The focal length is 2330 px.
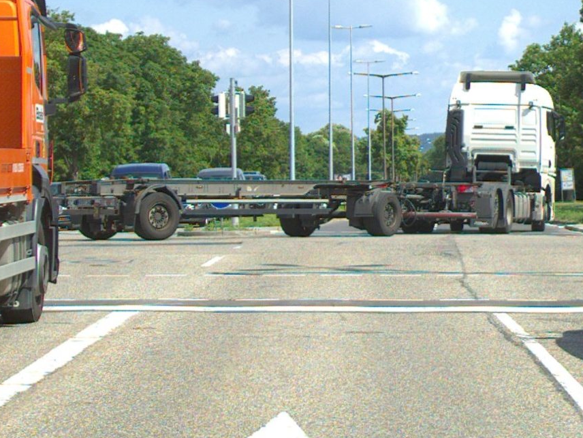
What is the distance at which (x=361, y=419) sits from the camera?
1329 centimetres

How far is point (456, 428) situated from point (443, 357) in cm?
424

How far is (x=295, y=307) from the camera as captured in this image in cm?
2209

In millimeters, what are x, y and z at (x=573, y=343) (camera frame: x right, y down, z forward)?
(2187, 956, 18037)

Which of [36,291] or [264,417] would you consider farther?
[36,291]

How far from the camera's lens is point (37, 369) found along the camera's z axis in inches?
642

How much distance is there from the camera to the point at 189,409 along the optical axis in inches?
544

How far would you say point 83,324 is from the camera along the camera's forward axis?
20.2 m

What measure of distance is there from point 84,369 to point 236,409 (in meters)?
2.92

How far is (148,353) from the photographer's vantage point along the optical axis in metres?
17.5

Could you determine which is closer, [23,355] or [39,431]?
[39,431]

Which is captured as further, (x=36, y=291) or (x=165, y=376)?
(x=36, y=291)

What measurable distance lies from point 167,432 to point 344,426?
975 mm

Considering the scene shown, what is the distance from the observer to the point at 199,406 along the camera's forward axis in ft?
45.6

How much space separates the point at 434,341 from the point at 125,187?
2561cm

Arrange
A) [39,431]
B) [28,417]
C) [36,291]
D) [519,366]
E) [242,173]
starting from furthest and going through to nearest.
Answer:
[242,173] → [36,291] → [519,366] → [28,417] → [39,431]

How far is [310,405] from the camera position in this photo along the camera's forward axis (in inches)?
544

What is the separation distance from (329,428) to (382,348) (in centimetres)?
506

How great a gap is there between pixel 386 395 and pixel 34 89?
20.2 feet

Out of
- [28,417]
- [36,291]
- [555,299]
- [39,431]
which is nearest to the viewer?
[39,431]

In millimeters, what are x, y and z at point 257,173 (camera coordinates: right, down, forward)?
(-638, -856, 44412)

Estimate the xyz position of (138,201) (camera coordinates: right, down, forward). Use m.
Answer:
(-2.82, -0.32, 43.05)

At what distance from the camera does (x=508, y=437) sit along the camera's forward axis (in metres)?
12.2
